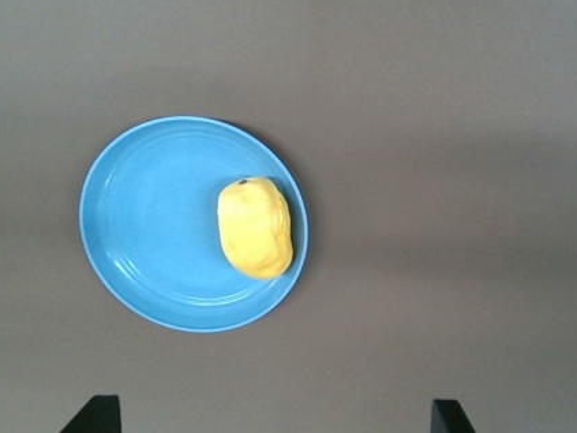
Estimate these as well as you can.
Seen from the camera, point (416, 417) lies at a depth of 518 millimeters.
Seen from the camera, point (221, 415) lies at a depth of 541 millimeters.
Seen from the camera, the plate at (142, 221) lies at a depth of 479 millimeters.
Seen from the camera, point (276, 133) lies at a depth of 448 millimeters.
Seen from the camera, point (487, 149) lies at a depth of 435 millimeters.
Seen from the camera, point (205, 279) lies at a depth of 490 millimeters.
